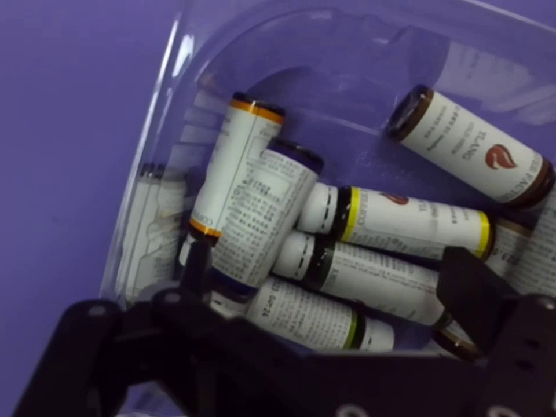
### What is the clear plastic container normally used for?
It is used for holding and storing items.

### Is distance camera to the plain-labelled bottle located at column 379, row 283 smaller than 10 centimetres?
No.

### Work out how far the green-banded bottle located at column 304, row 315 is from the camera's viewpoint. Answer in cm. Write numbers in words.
Eighteen centimetres.

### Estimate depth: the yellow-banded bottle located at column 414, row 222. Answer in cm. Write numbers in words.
Seventeen centimetres.

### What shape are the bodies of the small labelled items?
Cylindrical

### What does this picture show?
A dark gripper reaches over a clear plastic container of small labelled bottles on a purple surface.

